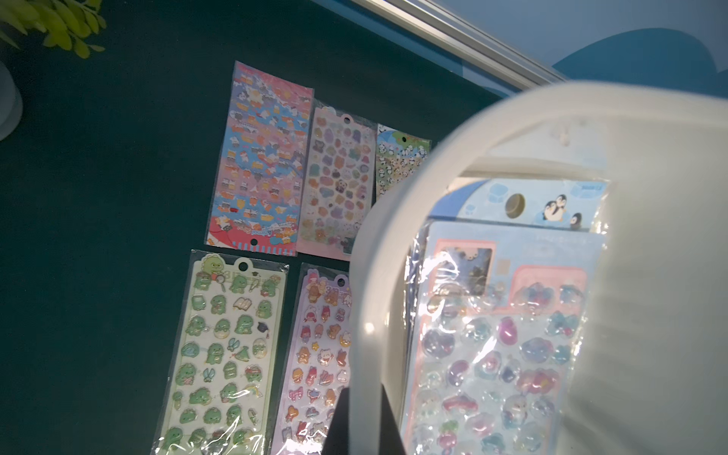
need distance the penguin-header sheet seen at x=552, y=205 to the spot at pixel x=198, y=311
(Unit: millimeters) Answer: roughly 301 mm
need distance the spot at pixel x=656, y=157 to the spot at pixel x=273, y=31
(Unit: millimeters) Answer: roughly 407 mm
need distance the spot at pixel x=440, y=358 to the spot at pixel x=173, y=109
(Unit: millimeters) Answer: roughly 348 mm
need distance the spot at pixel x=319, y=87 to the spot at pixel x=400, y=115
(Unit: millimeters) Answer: roughly 126 mm
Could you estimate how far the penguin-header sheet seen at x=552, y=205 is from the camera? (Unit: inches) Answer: roughly 3.9 in
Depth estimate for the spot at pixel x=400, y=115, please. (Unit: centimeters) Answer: roughly 39.4 cm
